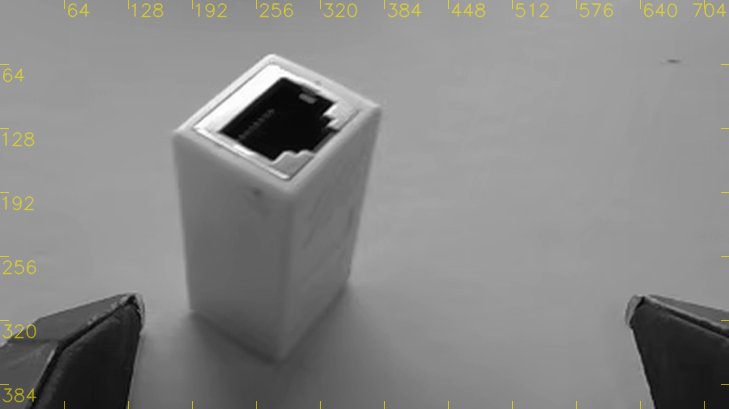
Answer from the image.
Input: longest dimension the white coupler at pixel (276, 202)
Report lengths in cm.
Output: 4.2
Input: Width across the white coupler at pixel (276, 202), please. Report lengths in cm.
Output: 2.6
